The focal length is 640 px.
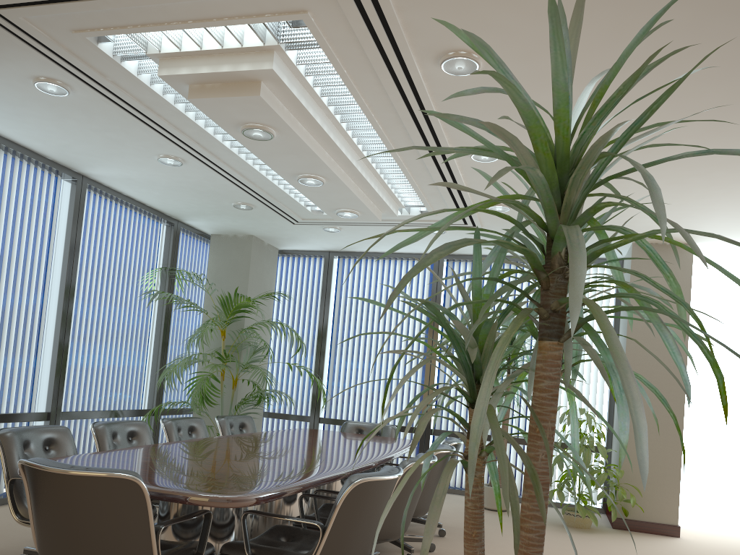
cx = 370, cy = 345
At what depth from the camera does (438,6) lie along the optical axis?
2.91 m

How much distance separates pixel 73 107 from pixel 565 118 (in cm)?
433

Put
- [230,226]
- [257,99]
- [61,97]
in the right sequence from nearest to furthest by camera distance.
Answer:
[257,99]
[61,97]
[230,226]

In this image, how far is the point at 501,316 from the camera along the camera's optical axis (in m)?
1.25

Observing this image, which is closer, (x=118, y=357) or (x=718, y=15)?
(x=718, y=15)

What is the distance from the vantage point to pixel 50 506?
8.84 feet

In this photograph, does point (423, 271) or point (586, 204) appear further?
point (423, 271)

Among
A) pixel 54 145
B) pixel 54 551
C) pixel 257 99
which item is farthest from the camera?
pixel 54 145

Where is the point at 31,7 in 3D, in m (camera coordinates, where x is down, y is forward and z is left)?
(-1.69, 3.18, 1.69)

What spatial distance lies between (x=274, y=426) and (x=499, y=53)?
648cm

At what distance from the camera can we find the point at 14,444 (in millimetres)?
3663

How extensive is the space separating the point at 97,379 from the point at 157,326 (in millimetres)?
1078

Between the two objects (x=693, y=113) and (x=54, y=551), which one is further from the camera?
(x=693, y=113)

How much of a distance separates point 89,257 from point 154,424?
82.2 inches

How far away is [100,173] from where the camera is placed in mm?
5961

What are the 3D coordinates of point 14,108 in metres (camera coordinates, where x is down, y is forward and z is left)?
(-1.69, 4.55, 2.54)

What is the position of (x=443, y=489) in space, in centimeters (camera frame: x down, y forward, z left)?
(25, 110, -13)

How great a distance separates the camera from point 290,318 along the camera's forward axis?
29.2 ft

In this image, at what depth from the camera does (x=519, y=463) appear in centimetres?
790

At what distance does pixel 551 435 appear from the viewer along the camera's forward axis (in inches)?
44.8

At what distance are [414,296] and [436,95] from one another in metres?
4.71

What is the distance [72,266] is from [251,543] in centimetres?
386

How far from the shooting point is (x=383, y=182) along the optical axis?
18.1 ft
